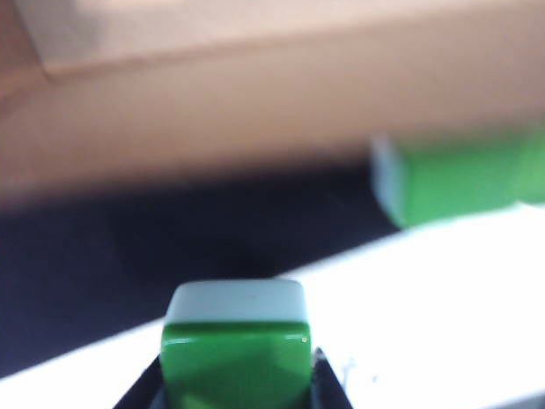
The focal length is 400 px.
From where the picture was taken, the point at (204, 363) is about 8.4 cm away.
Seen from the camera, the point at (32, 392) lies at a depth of 16.0 cm.
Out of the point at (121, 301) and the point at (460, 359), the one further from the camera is the point at (460, 359).
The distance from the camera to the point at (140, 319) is 14.1 cm.
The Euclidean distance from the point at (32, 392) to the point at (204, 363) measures 11.9 cm.
